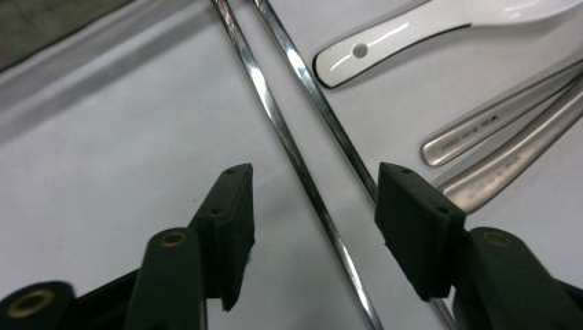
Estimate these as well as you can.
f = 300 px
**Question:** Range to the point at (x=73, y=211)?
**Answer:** Depth: 12.2 cm.

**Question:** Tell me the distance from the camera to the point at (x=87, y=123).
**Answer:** Its depth is about 12.4 cm.

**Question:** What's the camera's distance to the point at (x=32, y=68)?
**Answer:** That's 12.4 cm.

